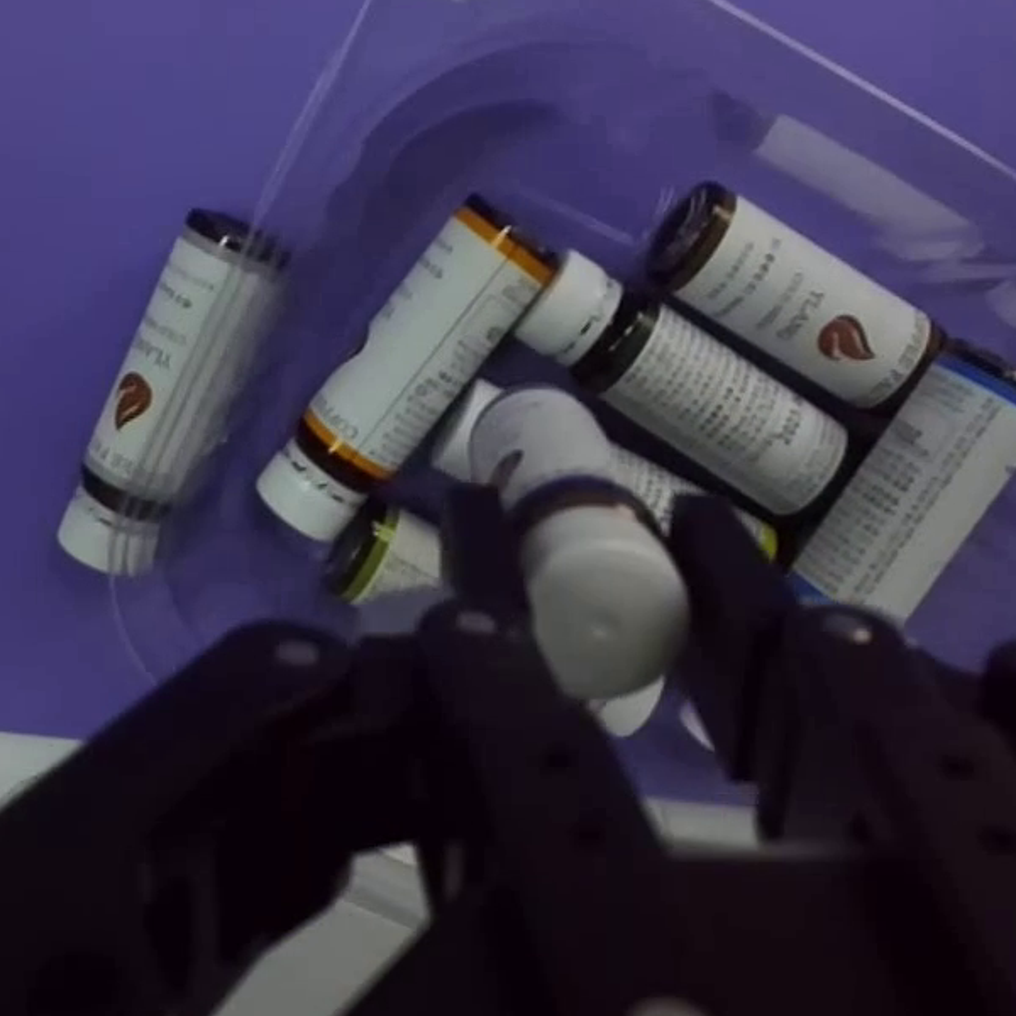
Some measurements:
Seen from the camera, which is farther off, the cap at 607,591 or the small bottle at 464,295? the small bottle
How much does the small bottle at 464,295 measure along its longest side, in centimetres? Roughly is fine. 8 centimetres
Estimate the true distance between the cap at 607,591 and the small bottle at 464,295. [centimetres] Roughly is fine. 11 centimetres
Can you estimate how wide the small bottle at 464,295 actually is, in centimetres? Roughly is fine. 2 centimetres
